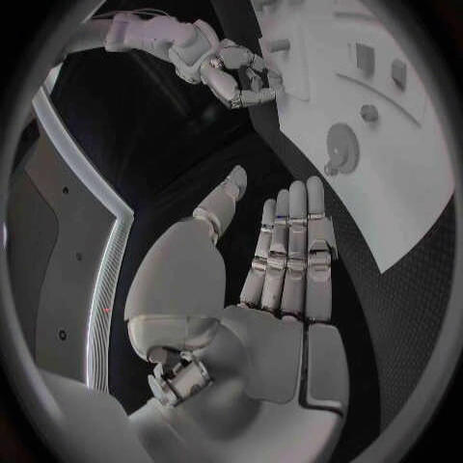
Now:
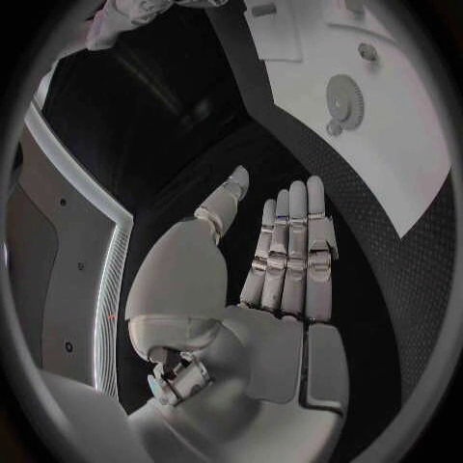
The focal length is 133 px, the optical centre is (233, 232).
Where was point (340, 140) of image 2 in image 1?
[336, 179]
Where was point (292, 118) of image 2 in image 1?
[295, 146]
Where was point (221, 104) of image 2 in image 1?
[228, 112]
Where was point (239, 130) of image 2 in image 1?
[244, 139]
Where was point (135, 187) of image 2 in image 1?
[138, 184]
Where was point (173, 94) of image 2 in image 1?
[181, 97]
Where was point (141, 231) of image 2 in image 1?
[141, 228]
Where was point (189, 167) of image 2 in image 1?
[192, 170]
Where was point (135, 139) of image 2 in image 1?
[141, 137]
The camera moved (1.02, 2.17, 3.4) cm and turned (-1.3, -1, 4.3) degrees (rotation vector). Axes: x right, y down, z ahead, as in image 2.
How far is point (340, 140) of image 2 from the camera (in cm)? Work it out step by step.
Match in image 1: (336, 179)
Lens distortion: too large to triangulate
Depth by eye ≈ 14.3 cm
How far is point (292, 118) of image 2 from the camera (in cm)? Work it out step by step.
Match in image 1: (295, 146)
Lens distortion: too large to triangulate
Depth by eye ≈ 25.1 cm
